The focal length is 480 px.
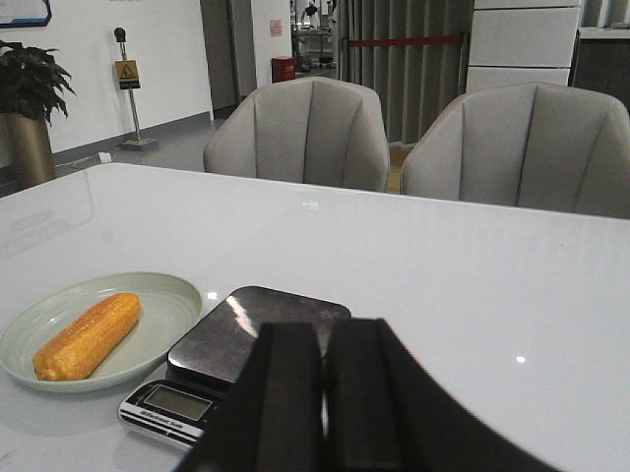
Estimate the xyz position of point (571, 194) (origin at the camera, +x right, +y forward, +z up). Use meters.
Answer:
(0.547, 1.030, 0.064)

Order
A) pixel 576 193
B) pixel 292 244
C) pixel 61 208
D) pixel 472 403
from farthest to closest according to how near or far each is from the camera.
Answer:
pixel 576 193, pixel 61 208, pixel 292 244, pixel 472 403

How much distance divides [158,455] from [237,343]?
109 millimetres

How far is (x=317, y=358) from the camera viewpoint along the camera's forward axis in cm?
9.4

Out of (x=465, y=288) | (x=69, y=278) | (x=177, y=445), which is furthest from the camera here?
(x=69, y=278)

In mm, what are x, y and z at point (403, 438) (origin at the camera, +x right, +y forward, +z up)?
(14, 73, -32)

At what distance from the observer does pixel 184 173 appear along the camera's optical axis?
108.8cm

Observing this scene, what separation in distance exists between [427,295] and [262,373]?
52.7 cm

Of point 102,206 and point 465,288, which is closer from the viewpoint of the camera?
point 465,288

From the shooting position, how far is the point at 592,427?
0.397 meters

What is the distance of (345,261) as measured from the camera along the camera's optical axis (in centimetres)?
67.6

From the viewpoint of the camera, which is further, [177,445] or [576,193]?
[576,193]

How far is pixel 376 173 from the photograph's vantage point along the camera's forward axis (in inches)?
44.22

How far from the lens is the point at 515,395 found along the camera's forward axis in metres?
0.432

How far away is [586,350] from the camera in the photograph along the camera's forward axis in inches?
19.16

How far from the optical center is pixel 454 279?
62.3 centimetres

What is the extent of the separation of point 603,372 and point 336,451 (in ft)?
1.574

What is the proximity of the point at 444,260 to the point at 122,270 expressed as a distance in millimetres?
443

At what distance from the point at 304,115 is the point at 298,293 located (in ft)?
2.585

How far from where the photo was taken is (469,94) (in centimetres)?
114.4

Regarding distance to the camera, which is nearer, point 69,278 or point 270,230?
point 69,278

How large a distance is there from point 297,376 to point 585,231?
0.782m

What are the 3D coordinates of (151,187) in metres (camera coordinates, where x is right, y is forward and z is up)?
(-0.333, 1.005, 0.077)
